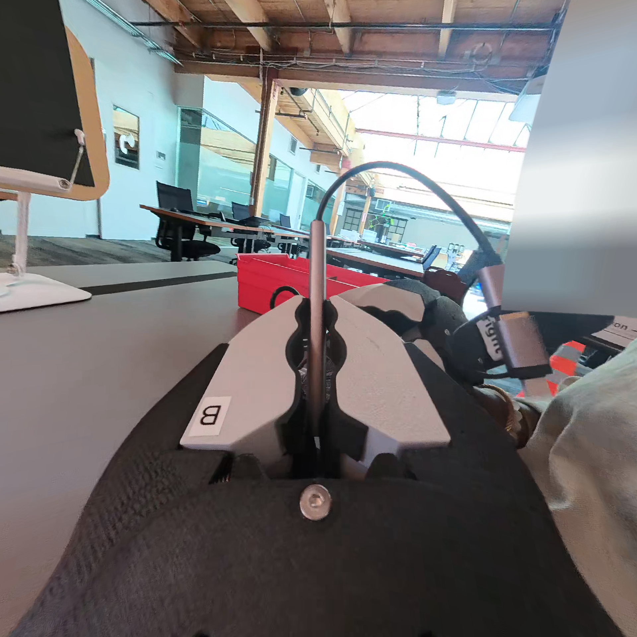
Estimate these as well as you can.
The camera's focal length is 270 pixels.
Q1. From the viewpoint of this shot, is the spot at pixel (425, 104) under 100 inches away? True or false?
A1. false

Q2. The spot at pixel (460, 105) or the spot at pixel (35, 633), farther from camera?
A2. the spot at pixel (460, 105)

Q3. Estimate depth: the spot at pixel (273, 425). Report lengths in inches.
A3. 2.6 inches

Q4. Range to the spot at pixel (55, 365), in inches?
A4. 10.1 inches

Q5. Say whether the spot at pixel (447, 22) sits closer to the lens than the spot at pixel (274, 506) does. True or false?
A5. false

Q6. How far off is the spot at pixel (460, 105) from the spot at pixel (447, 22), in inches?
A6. 76.8 inches

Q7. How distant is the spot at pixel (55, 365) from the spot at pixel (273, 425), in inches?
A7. 12.1 inches

